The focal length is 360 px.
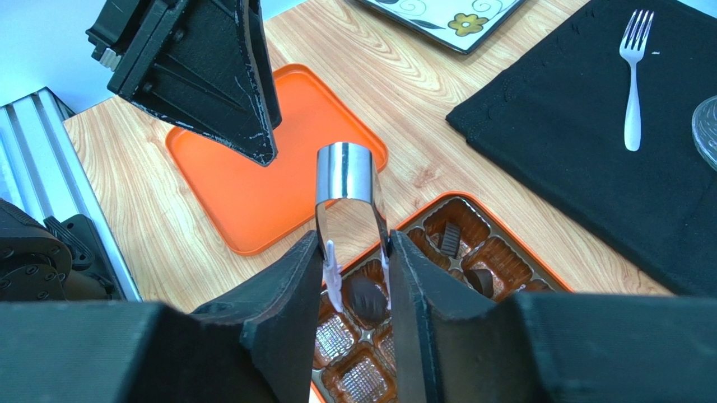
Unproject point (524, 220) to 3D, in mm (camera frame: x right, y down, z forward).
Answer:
(161, 19, 341)

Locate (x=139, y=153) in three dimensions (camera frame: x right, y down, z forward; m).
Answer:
(-0.238, -0.052, 0.398)

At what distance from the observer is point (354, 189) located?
130mm

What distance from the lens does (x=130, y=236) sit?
13.86 inches

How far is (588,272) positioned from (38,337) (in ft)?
1.22

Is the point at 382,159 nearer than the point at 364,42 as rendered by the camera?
Yes

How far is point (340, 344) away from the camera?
26.0 centimetres

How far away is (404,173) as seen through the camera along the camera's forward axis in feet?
1.22

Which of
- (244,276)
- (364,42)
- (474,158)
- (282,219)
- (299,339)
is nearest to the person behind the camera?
(299,339)

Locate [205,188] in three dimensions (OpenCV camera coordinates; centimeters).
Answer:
(-15.2, -1.1, 37.1)

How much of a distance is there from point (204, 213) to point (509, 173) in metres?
0.31

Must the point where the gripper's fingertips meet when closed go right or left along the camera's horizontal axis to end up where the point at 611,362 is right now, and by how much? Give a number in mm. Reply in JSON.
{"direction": "right", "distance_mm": 22}

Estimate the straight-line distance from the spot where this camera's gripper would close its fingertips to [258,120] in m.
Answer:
0.09

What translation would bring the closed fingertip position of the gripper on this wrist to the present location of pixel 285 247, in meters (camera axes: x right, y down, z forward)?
(-0.063, 0.028, 0.190)

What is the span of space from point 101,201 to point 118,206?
0.02 m

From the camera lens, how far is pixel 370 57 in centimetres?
45.2

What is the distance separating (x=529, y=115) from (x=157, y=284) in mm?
410

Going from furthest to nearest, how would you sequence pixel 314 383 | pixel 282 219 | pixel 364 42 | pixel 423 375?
pixel 364 42 > pixel 282 219 > pixel 314 383 > pixel 423 375

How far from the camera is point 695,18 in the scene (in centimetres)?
44.9

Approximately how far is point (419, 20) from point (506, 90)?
150mm

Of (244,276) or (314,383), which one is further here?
(244,276)

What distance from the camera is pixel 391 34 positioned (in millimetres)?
470

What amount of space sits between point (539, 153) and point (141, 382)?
397 mm

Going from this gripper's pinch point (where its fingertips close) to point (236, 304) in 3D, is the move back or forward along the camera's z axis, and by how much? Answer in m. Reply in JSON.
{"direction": "back", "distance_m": 0.075}

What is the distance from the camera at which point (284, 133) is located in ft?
1.31

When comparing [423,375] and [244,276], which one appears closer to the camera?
[423,375]

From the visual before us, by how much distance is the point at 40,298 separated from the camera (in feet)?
0.74
